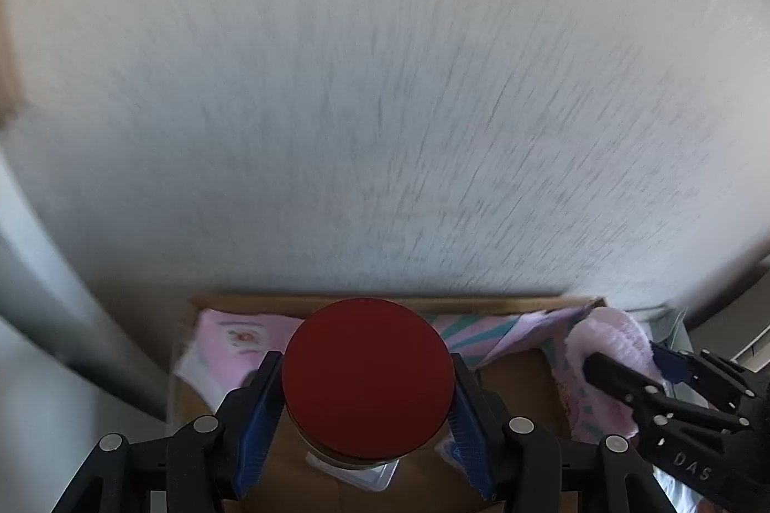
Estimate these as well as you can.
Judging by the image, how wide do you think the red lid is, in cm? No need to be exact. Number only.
5
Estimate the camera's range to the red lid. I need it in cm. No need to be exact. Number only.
10
